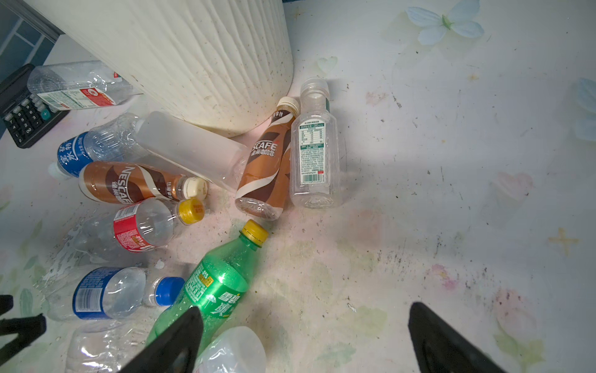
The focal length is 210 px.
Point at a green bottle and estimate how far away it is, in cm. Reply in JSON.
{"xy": [218, 283], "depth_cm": 21.4}
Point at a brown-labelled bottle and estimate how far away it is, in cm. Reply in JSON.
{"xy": [123, 183], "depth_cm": 28.1}
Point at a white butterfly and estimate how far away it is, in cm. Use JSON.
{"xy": [458, 22], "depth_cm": 32.4}
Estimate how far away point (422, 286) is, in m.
0.231
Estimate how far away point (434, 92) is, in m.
0.296
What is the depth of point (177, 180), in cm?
29.1
